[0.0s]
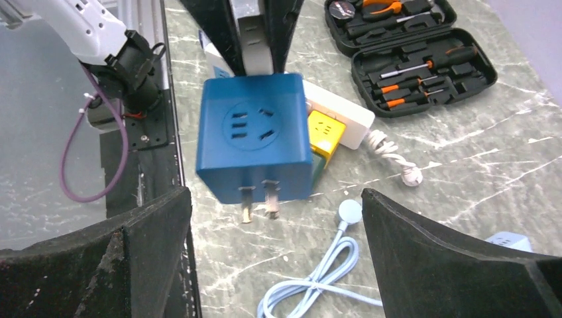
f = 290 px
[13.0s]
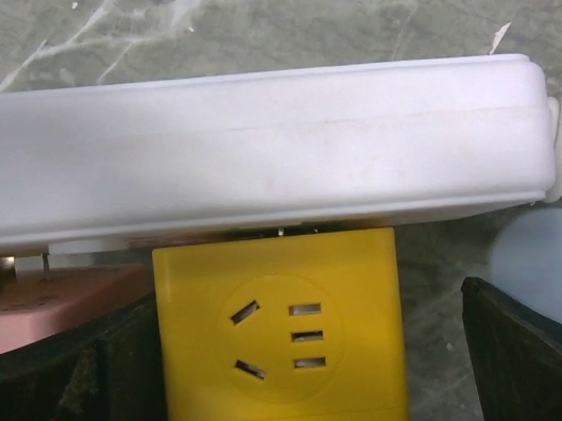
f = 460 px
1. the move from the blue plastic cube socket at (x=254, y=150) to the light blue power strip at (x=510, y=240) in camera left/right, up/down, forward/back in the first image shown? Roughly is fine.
Right: 34 cm, then down: 12 cm, then forward: 27 cm
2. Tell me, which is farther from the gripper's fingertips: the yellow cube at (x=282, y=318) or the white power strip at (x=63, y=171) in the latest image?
The white power strip
